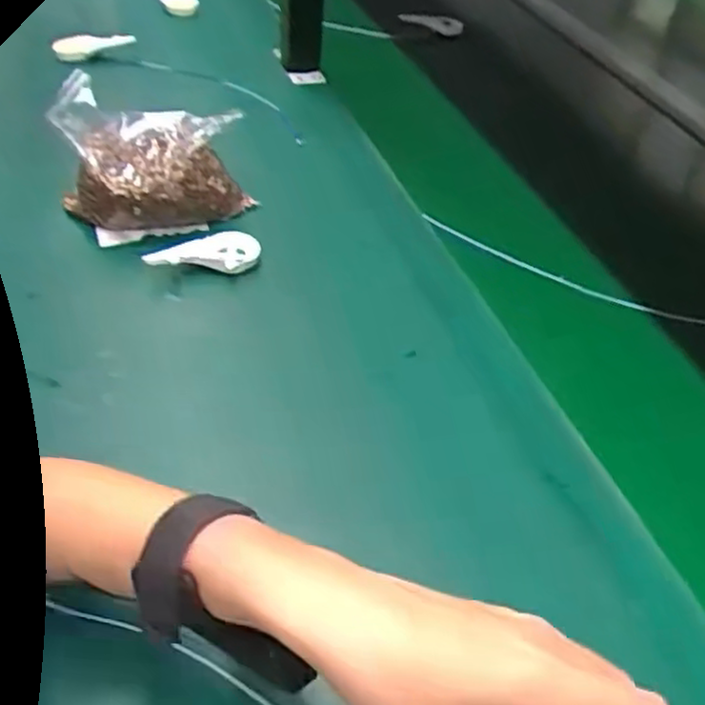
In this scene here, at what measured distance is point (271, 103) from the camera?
922 mm

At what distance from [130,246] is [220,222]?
3.32 inches

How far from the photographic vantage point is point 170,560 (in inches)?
12.29

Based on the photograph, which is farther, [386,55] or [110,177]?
[386,55]

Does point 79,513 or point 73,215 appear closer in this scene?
point 79,513

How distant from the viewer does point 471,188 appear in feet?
4.157

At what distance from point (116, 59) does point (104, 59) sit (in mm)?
20

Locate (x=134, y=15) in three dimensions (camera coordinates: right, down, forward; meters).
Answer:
(-0.355, -0.549, 1.227)

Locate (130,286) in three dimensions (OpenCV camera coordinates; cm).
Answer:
(-18.7, -5.6, 63.1)

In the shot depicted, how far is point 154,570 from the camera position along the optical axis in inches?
12.28

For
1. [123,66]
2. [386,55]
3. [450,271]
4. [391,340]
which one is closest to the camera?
[391,340]

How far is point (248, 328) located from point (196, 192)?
0.158 m

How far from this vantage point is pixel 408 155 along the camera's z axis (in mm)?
1196

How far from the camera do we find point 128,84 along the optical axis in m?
1.009

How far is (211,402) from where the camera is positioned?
0.568 m

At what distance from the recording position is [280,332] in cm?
60.5

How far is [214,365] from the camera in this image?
0.592 m

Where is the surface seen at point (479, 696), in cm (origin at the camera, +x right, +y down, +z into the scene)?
(4.2, 11.3, 24.7)

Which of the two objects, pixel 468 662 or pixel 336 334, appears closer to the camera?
pixel 468 662

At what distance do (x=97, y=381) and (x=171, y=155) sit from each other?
0.790ft

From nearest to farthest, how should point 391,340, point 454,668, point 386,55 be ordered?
point 454,668, point 391,340, point 386,55

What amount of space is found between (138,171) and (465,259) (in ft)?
0.998

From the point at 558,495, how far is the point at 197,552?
302 mm
